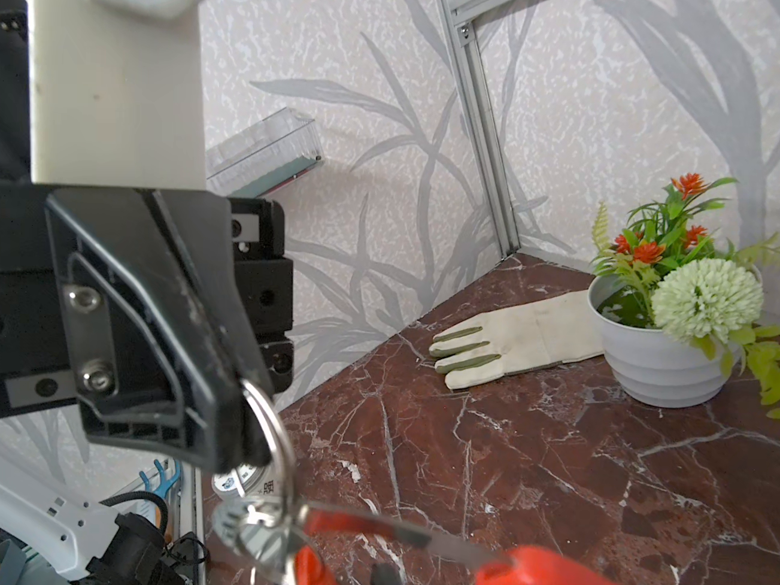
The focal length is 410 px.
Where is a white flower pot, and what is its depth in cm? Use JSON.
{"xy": [662, 370], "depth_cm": 39.1}
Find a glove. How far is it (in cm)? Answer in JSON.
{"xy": [507, 341], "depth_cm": 59.5}
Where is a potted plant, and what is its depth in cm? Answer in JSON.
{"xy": [674, 291], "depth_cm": 32.3}
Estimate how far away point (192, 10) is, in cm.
11.4
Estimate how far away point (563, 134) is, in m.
0.604
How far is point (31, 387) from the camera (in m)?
0.120
